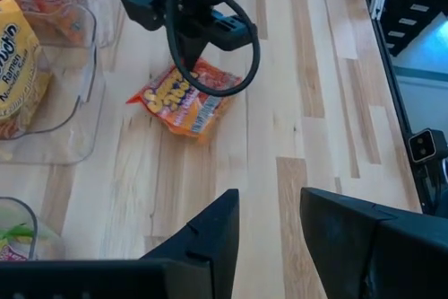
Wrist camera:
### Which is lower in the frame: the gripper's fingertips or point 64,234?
point 64,234

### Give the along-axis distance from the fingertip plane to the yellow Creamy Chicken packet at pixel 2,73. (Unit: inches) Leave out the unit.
8.0

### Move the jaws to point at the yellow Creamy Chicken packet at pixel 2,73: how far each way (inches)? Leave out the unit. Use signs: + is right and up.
-10.0, 1.2

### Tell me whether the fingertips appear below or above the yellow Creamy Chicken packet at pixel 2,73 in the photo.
below

